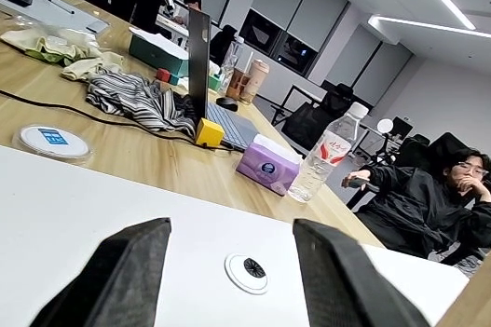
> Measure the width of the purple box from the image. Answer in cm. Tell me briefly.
12.0 cm, roughly.
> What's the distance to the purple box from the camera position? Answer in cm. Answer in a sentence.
I'd estimate 59.2 cm.
